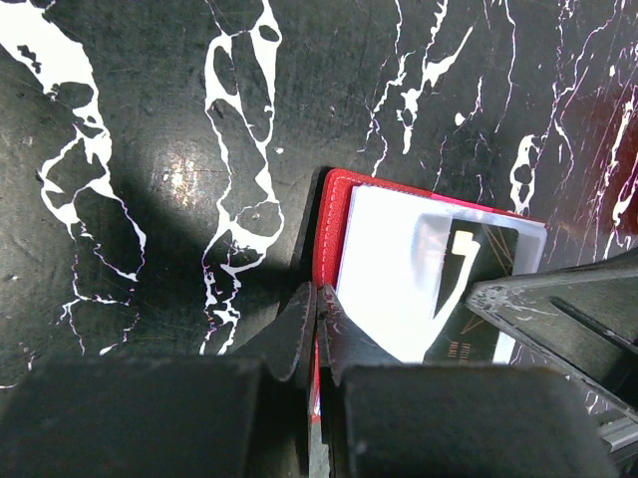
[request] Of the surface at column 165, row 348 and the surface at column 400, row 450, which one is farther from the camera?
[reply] The surface at column 165, row 348.
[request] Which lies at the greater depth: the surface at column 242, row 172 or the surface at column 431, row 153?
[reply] The surface at column 431, row 153.
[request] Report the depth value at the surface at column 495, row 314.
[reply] About 18.0 centimetres.
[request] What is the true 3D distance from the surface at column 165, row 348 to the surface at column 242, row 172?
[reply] About 6.6 centimetres.
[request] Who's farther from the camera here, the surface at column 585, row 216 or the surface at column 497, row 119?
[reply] The surface at column 585, row 216.
